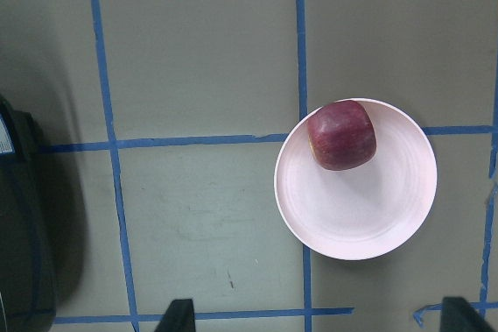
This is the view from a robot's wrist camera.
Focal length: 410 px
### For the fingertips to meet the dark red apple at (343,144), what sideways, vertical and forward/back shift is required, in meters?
right: 0.042, up: 0.048 and forward: 0.293

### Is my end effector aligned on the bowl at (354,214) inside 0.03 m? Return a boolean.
False

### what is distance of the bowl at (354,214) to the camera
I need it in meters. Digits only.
0.528

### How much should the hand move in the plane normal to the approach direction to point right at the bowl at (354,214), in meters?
right: 0.067 and down: 0.045

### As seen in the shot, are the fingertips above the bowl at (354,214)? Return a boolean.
False

